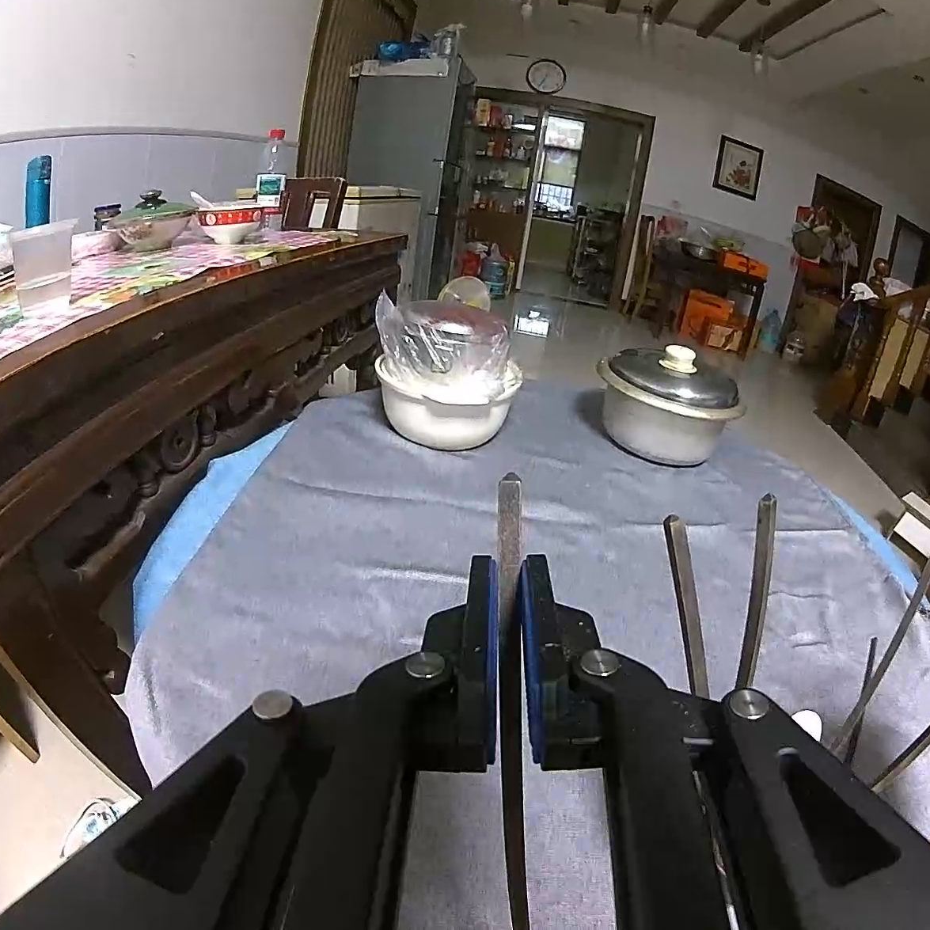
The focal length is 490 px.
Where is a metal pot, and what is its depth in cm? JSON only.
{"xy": [666, 406], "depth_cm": 57.2}
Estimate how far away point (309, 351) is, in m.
0.665
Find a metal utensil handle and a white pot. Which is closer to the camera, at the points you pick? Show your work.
Metal utensil handle: pixel (767, 538), depth ≈ 14.0 cm
White pot: pixel (437, 424), depth ≈ 54.8 cm
Comparison: 14.0 < 54.8
Answer: metal utensil handle
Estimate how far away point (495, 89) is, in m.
3.703
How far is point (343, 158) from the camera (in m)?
2.515
